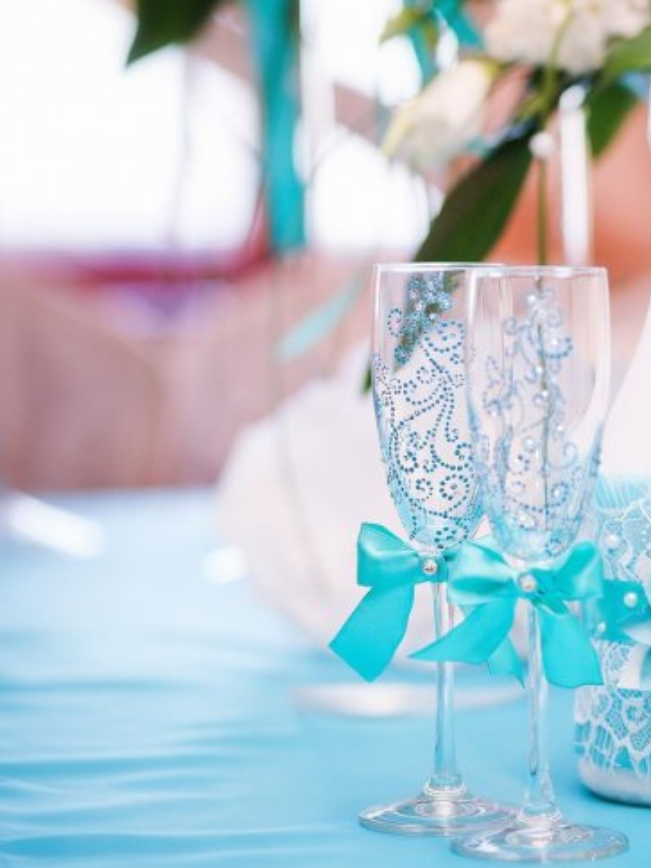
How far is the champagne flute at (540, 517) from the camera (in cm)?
109.1
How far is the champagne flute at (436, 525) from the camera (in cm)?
114.0
